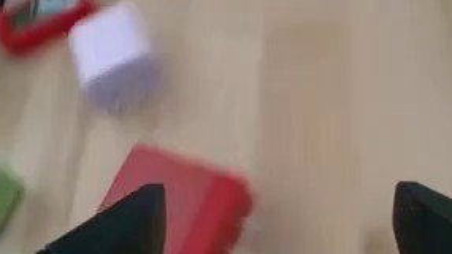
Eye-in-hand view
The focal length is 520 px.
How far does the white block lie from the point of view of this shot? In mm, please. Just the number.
271

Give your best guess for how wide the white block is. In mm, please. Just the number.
42

